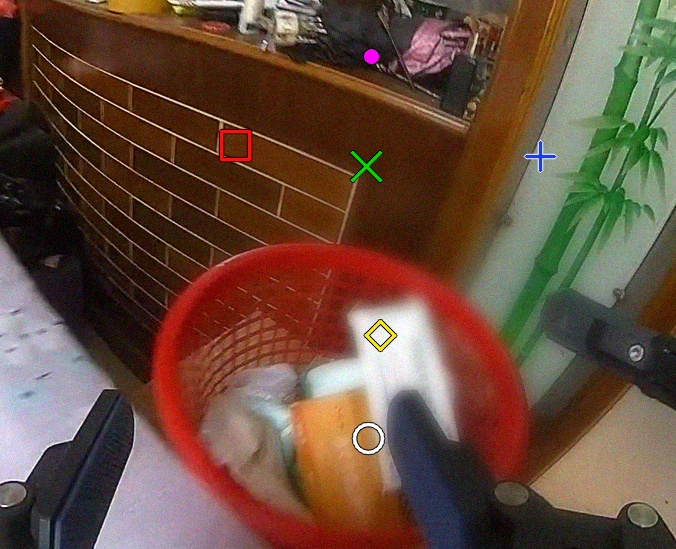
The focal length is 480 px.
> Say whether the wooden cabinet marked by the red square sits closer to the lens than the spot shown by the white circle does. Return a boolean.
false
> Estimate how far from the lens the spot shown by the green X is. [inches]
21.5 inches
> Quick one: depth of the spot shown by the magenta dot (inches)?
19.9 inches
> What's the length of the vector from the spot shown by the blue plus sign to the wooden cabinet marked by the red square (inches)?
16.0 inches
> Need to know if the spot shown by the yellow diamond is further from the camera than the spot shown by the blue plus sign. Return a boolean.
false
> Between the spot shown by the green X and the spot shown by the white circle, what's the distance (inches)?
13.9 inches
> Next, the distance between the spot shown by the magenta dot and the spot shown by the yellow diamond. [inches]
14.0 inches
